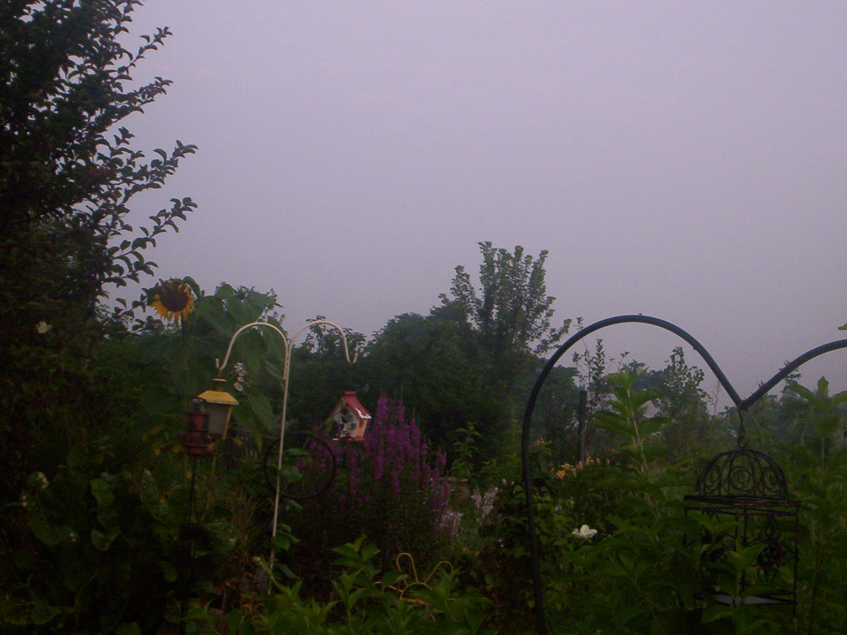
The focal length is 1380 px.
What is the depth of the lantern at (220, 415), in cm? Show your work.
Edges: (217, 390), (217, 440)
Actual size ≈ 20.7 cm
Size in pixels = 440 − 390 = 50 px
Distance = focal length × actual size ÷ size in pixels = 1380 × 20.7 ÷ 50 = 571.3 cm
